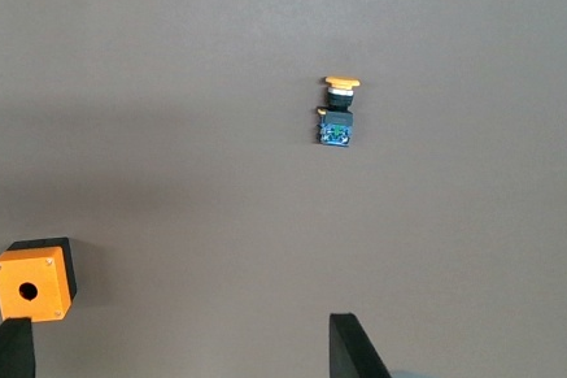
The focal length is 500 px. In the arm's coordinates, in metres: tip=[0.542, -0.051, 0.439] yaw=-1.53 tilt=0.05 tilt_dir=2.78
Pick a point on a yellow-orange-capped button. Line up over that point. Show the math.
Yellow-orange-capped button: at (337, 112)
Spot straight below the gripper: (209, 129)
Gap right in the image ≈ 0.147 m
Gap up in the image ≈ 0.022 m
Image right, in the arm's axes = (cos(yaw), sin(yaw)) = (cos(-1.53), sin(-1.53)) = (0.041, -0.999)
Image up, in the arm's axes = (-sin(yaw), cos(yaw)) = (0.999, 0.041)
Move = gap right × image right + gap up × image up = 0.147 × (0.041, -0.999) + 0.022 × (0.999, 0.041) = (0.028, -0.146) m
Target = tip + move = (0.542, -0.051) + (0.028, -0.146) = (0.570, -0.197) m
Distance to move = √(0.028² + (-0.146)²) = 0.149 m
Lined up before moving (within 0.02 m)? 0.149 ≥ 0.02, so no
